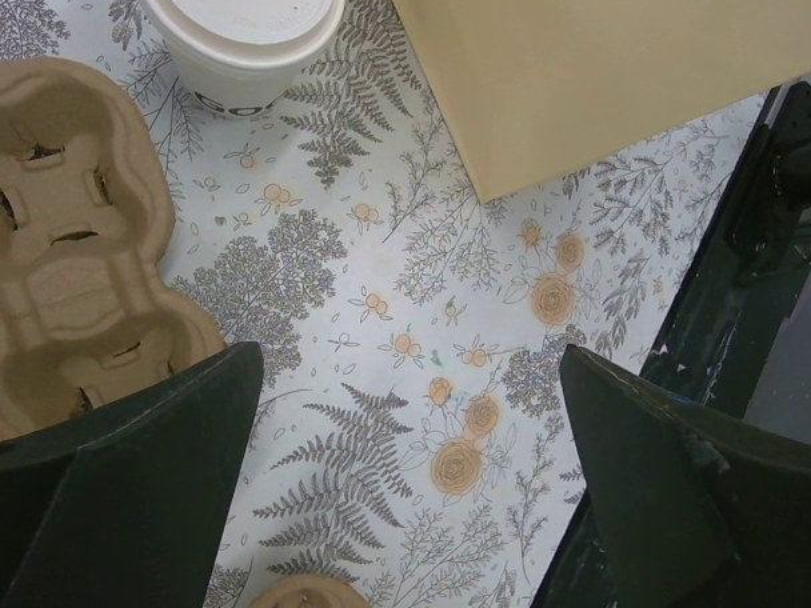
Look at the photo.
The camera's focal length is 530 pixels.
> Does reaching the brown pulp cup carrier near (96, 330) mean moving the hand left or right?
Left.
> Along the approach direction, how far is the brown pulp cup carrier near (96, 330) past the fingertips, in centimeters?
Approximately 5.9 centimeters.
